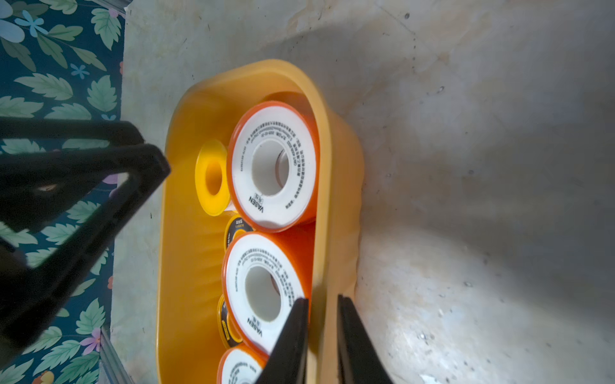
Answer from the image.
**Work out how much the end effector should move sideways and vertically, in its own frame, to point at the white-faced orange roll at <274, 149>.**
2.7 cm to the left and 4.7 cm up

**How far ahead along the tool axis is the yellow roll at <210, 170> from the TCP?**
9.4 cm

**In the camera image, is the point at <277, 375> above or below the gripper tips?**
below

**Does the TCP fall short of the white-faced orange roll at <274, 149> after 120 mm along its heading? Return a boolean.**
false

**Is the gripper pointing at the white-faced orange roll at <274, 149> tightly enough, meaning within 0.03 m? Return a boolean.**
false

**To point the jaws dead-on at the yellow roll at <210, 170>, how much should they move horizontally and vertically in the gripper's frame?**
8.4 cm to the left and 2.4 cm up

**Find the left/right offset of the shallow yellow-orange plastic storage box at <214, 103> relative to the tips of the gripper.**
7.2 cm to the left

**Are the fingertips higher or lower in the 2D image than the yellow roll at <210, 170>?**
lower

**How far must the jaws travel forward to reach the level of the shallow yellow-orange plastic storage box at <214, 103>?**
9.6 cm

